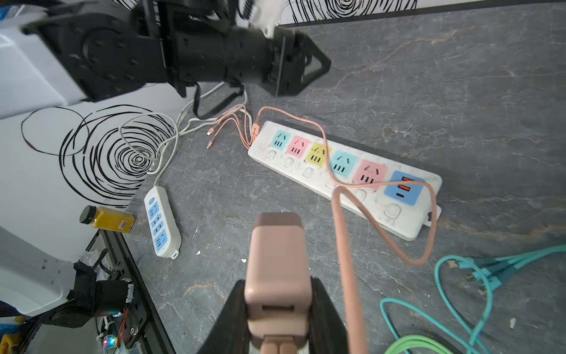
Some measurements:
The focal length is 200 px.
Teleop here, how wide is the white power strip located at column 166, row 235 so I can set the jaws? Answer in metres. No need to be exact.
About 0.06m, judging by the image.
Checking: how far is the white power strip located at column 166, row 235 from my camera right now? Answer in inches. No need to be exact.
The depth is 17in.
